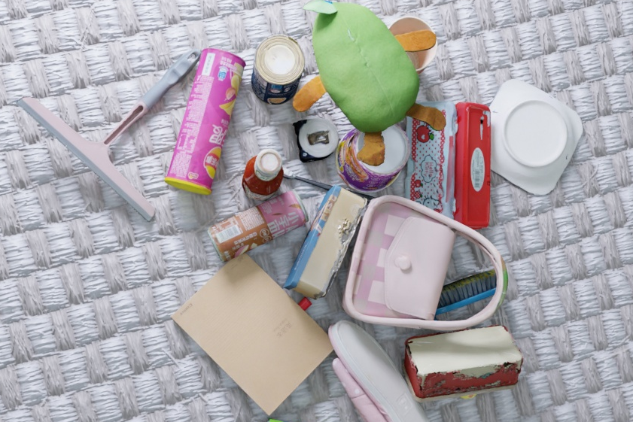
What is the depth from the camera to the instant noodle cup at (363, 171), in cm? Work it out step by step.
Edges: (336, 157), (408, 157)
Physical span across the line of sight ≈ 11.1 cm
Span in the image = 408 - 336 = 72 px
Focal length ≈ 690 px
Distance from the camera = focal length × physical span / span in the image = 690 × 11.1 / 72 = 106.4 cm
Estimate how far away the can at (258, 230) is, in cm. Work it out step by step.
Edges: (213, 245), (302, 204)
Physical span across the line of sight ≈ 14.9 cm
Span in the image = √((302 - 213)² + (245 - 204)²) = 98 px
Distance from the camera = focal length × physical span / span in the image = 690 × 14.9 / 98 = 104.9 cm
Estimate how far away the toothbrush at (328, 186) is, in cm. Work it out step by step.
Edges: (283, 176), (371, 198)
Physical span across the line of sight ≈ 14.3 cm
Span in the image = √((371 - 283)² + (198 - 176)²) = 91 px
Distance from the camera = focal length × physical span / span in the image = 690 × 14.3 / 91 = 108.4 cm
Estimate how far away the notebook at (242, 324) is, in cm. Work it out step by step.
Edges: (206, 282), (304, 380)
Physical span across the line of sight ≈ 20.9 cm
Span in the image = √((304 - 206)² + (380 - 282)²) = 139 px
Distance from the camera = focal length × physical span / span in the image = 690 × 20.9 / 139 = 103.7 cm
